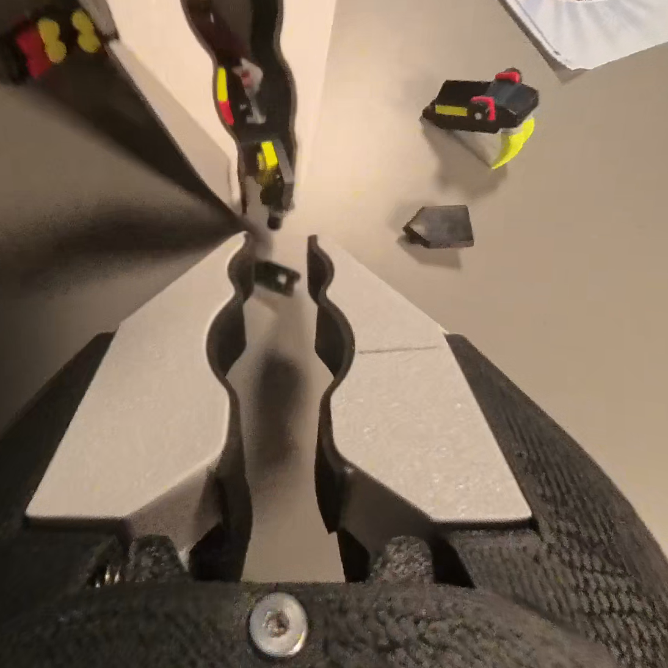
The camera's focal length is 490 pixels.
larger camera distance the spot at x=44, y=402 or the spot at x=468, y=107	the spot at x=468, y=107
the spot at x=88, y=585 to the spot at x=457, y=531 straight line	46 mm
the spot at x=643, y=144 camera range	218 mm
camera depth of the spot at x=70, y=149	155 mm
